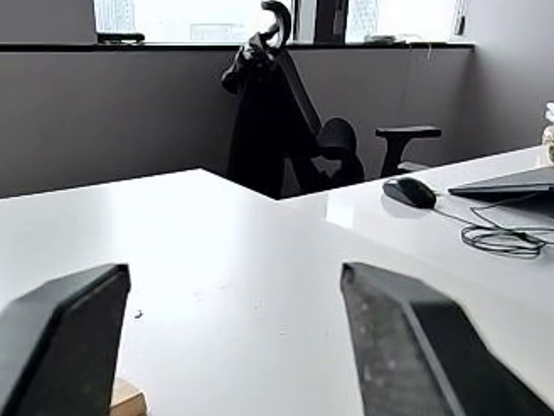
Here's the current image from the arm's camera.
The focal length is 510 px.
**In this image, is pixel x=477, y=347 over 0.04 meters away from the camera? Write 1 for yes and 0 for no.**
1

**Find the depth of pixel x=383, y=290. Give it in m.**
0.082 meters

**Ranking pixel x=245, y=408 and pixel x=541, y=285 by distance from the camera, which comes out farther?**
pixel x=541, y=285

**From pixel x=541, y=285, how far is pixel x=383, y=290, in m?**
0.597 meters

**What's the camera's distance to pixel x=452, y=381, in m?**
0.063 meters

